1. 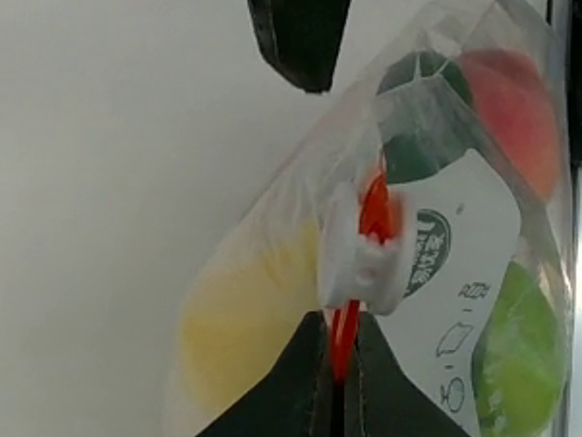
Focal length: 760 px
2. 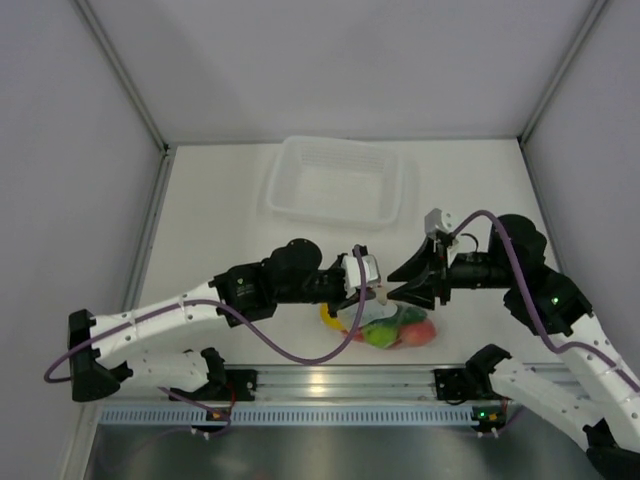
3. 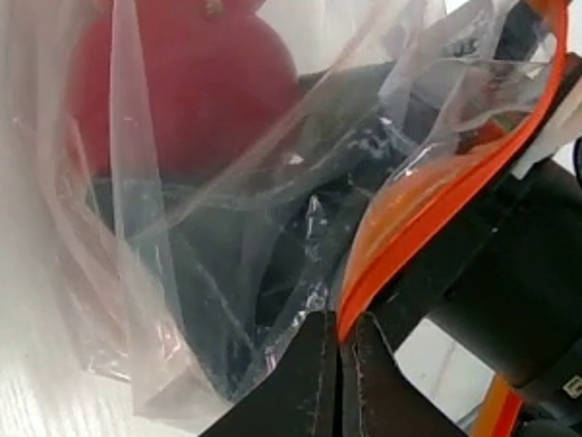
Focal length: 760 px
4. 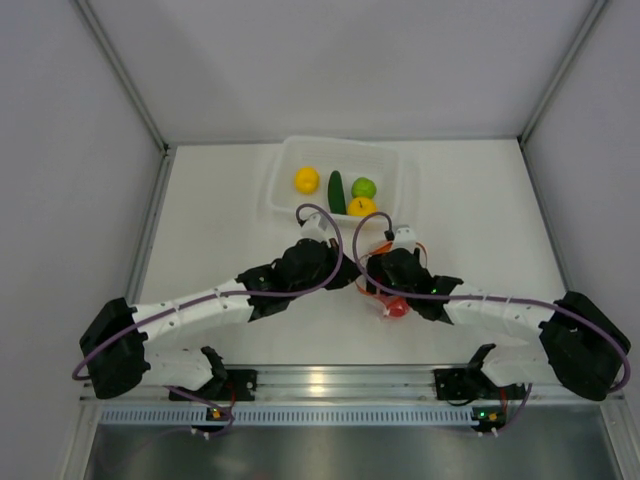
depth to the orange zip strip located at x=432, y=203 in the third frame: 14.8 cm
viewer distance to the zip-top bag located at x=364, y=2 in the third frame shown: 38.9 cm
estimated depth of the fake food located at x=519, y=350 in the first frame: 21.1 cm
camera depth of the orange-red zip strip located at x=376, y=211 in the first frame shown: 9.6 cm
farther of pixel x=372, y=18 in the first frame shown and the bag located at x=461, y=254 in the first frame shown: pixel x=372, y=18 in the first frame shown
